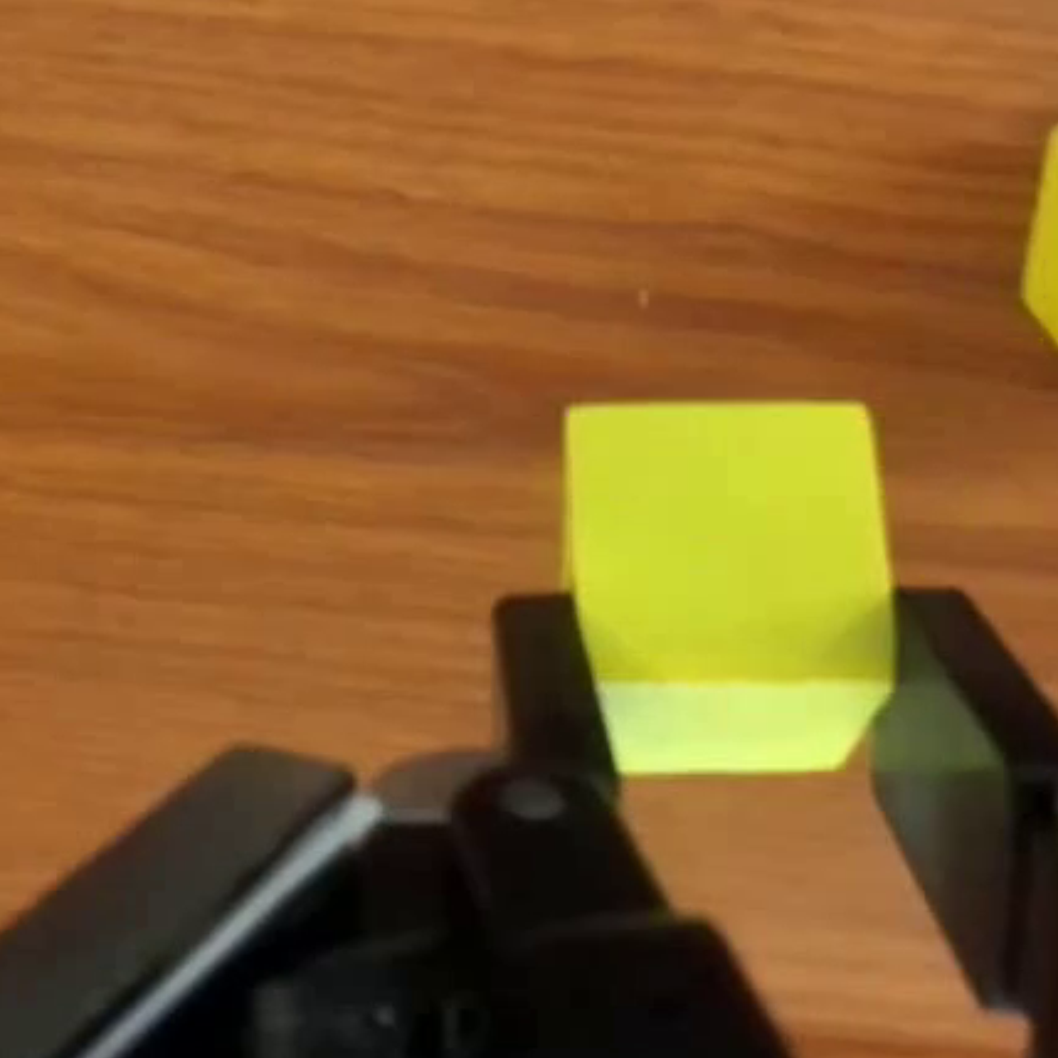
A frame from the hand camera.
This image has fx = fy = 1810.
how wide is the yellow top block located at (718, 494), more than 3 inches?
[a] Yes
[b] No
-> [b]
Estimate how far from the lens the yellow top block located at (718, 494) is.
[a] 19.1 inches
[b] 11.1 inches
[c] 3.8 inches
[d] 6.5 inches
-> [d]
